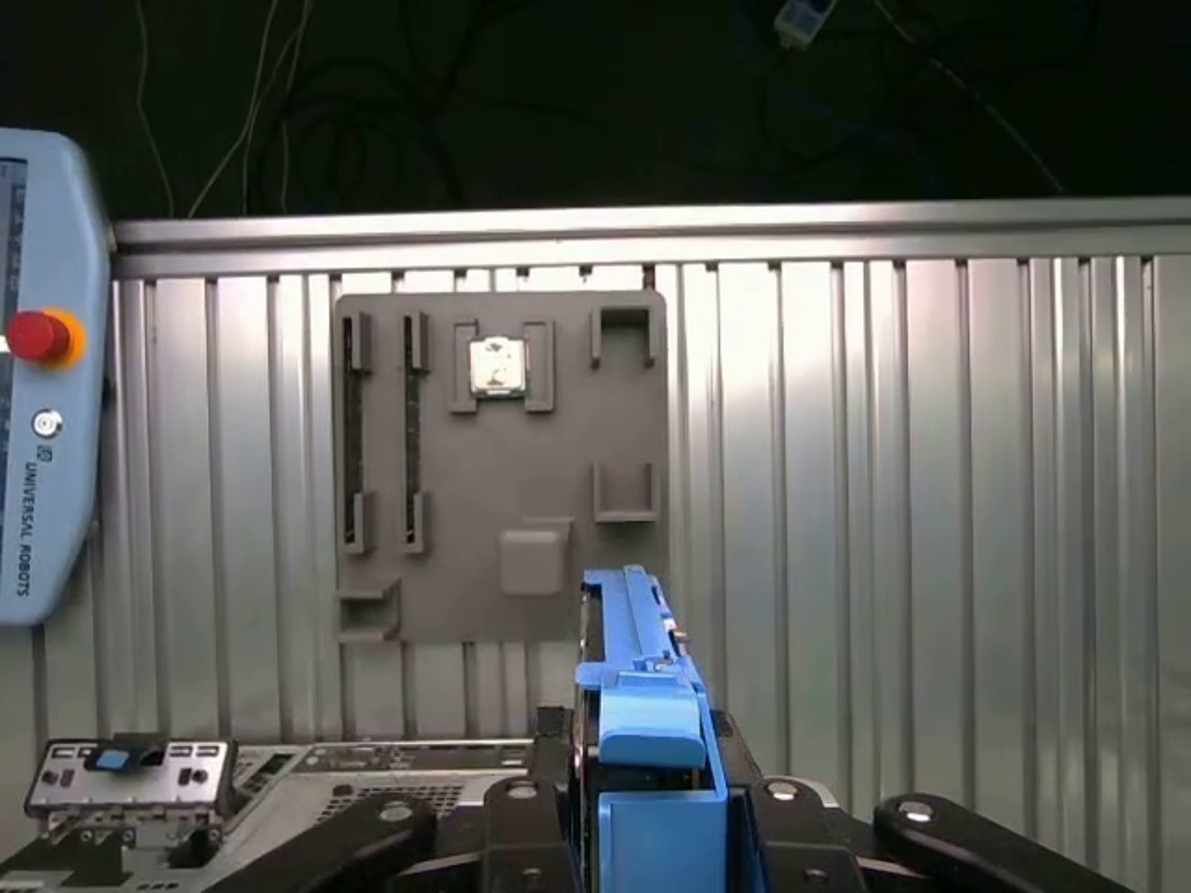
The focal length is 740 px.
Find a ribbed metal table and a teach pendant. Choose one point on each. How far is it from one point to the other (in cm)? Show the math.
Ribbed metal table: at (931, 486), depth: about 47.0 cm
Teach pendant: at (38, 447), depth: about 43.2 cm
Difference in the image plane: about 54.7 cm
Depth difference = 47.0 - 43.2 = 3.8 cm
Straight-line distance = sqrt(difference in the image plane^2 + depth difference^2) = sqrt(54.7^2 + 3.8^2) = 54.8 cm
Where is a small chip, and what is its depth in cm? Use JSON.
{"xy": [497, 363], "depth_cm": 44.7}
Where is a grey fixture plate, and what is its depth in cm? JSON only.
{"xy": [501, 466], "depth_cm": 46.0}
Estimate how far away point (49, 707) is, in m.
0.47
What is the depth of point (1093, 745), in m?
0.47
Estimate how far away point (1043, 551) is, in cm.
47.1
